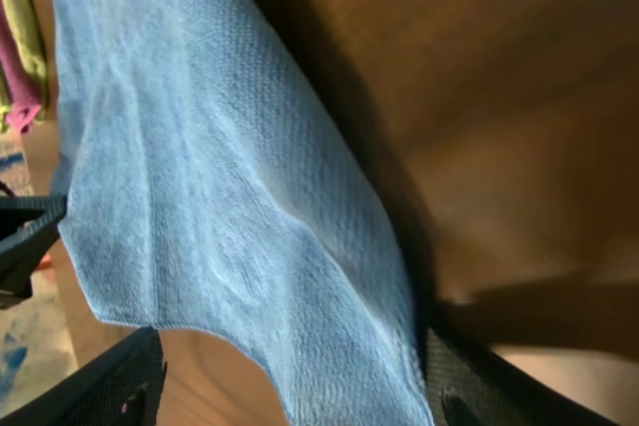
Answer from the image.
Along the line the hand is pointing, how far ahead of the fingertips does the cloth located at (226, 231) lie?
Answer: 5.9 centimetres
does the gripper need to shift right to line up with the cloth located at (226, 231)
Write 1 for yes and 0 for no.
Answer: 0
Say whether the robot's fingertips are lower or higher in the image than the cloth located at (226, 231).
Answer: lower
